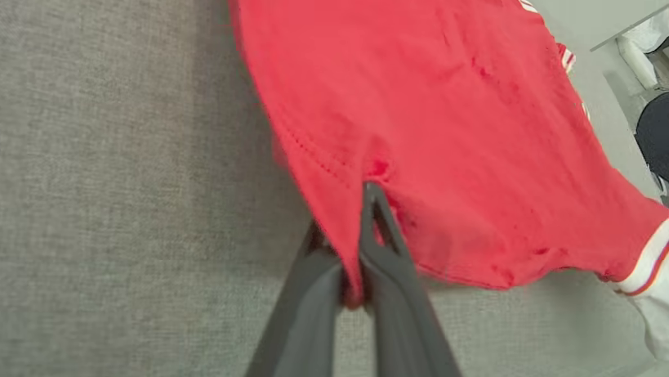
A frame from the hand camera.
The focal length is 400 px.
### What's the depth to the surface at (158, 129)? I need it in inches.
Roughly 5.7 in.

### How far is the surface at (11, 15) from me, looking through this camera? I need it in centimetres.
Roughly 12.5 cm.

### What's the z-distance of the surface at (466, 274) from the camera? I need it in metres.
Roughly 0.207 m.

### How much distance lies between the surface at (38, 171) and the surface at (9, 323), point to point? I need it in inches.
Roughly 1.7 in.

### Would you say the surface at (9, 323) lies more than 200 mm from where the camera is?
No.

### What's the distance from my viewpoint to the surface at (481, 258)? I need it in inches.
Roughly 8.6 in.

